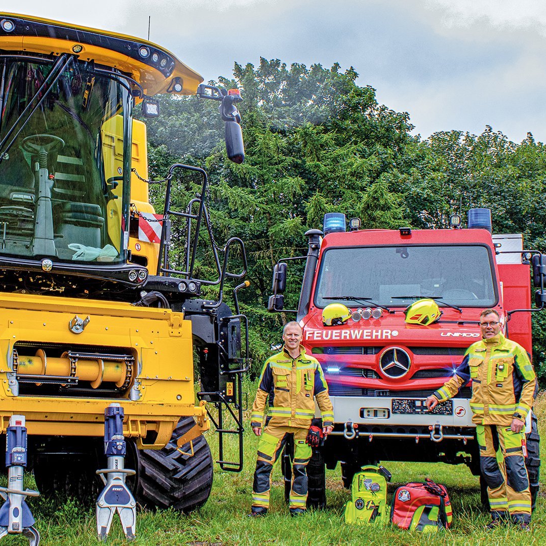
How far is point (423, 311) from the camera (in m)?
7.988
